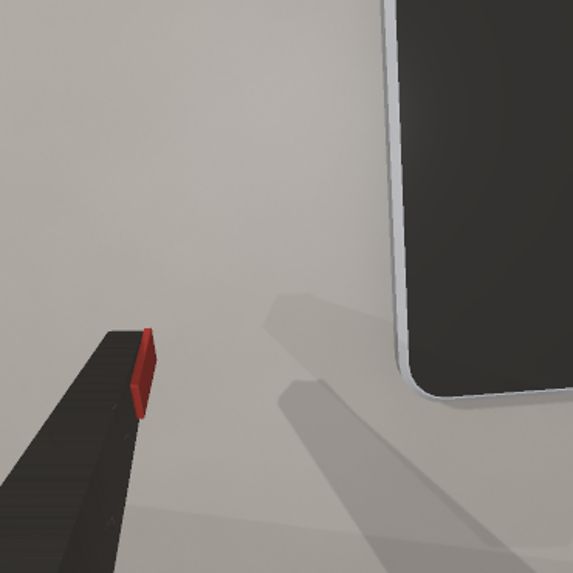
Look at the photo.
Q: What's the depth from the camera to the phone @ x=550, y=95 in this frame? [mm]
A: Maybe 131 millimeters.
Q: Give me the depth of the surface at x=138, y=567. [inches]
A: Somewhere near 6.5 inches.
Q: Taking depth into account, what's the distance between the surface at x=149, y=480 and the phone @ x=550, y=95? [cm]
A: Roughly 12.7 centimeters in a straight line.
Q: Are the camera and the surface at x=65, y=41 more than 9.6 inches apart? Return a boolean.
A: false
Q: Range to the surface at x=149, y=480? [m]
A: Roughly 0.159 meters.
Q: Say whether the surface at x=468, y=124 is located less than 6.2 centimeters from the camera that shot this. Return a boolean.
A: false
